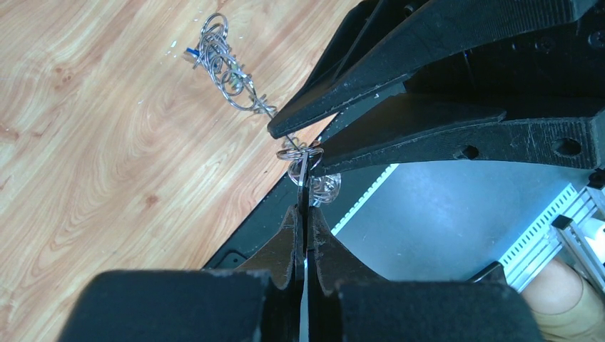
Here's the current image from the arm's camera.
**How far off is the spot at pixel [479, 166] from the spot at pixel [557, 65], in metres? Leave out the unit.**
0.493

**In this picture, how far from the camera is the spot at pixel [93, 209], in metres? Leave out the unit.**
0.387

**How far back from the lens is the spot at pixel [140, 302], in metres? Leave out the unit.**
0.031

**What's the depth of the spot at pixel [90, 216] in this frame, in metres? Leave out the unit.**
0.388

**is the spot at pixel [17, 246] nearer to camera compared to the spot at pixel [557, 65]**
nope

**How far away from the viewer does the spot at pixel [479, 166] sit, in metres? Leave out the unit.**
0.538

